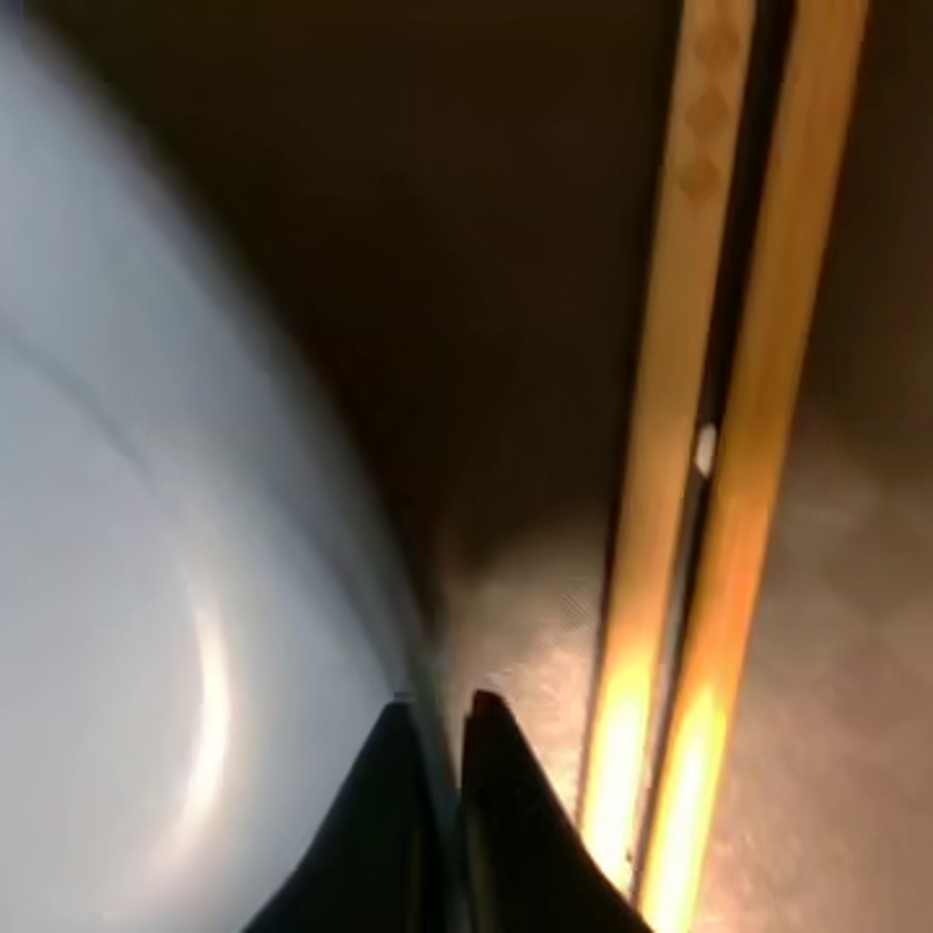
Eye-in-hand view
What is the depth gap between the gripper fingertips and the wooden chopsticks near 745,390, along the approach direction only? Report lengths in mm.

26 millimetres.

How do I reposition the tool tip sideways and up or down so it's aimed at the wooden chopsticks near 745,390? Report lengths in mm.

39 millimetres to the right, then 36 millimetres up.

